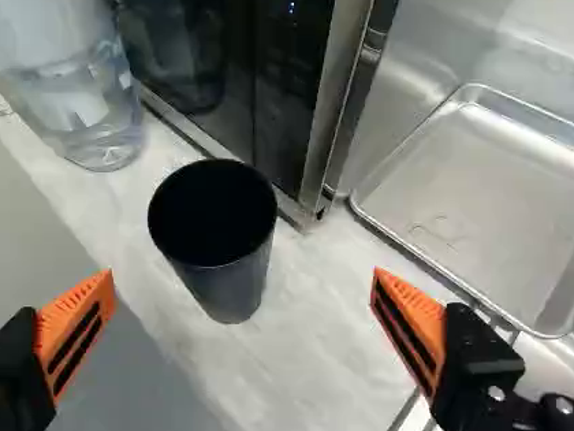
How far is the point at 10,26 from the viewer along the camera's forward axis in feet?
0.78

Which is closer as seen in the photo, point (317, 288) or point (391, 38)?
point (391, 38)

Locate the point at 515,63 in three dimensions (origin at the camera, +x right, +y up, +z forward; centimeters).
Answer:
(32.5, 21.8, 50.2)

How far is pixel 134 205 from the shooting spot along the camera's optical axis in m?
0.40

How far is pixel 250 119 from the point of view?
302 millimetres

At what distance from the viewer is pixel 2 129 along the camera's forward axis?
45.0 centimetres

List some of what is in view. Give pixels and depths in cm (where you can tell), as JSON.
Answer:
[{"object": "cup", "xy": [231, 283], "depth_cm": 22.7}, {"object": "countertop", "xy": [325, 375], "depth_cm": 32.4}, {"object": "microwave", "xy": [297, 40], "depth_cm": 20.8}, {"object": "metal tray", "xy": [503, 203], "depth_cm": 43.9}, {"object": "water pitcher", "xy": [49, 54]}]

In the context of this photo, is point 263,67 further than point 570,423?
Yes

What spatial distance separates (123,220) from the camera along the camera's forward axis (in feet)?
1.28

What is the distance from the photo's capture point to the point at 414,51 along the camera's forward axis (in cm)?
25.2

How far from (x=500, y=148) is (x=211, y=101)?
0.40 metres

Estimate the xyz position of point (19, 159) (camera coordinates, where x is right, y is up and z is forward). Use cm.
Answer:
(-39.3, 8.2, 42.5)

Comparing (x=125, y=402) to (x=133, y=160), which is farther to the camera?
(x=125, y=402)

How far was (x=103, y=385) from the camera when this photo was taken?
0.97 m

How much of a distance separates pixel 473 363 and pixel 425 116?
41.0 centimetres

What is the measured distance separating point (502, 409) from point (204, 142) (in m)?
0.37

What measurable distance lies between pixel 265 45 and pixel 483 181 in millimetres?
357

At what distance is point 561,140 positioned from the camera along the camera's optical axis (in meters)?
0.49
